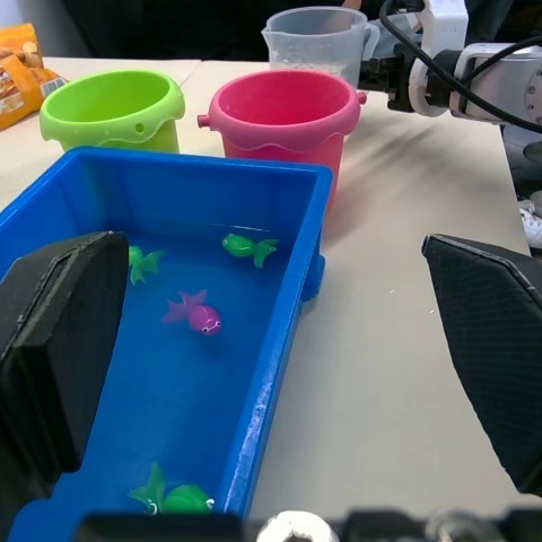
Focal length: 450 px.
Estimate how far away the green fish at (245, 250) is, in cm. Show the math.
True size: about 3.3 cm
Edge pixels: (225, 248), (270, 253)
Size in pixels = sqrt((270 - 225)^2 + (253 - 248)^2) = 45 px
Depth = focal length * true size / size in pixels = 450 * 3.3 / 45 = 33.0 cm
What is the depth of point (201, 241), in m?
0.34
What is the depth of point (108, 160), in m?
0.32
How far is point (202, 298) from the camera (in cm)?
29.5
